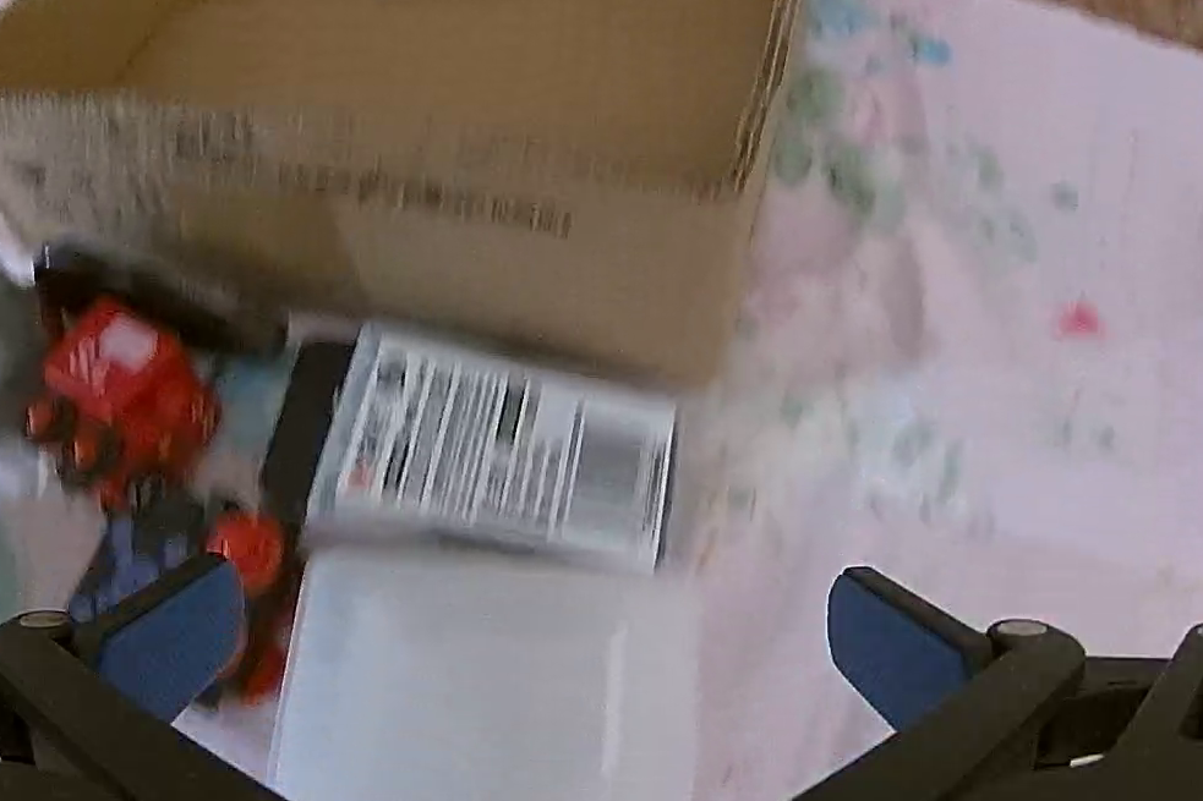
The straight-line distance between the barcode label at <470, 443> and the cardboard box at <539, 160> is 7cm.
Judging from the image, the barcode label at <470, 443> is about 8cm long.
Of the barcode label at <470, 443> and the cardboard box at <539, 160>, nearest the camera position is the cardboard box.
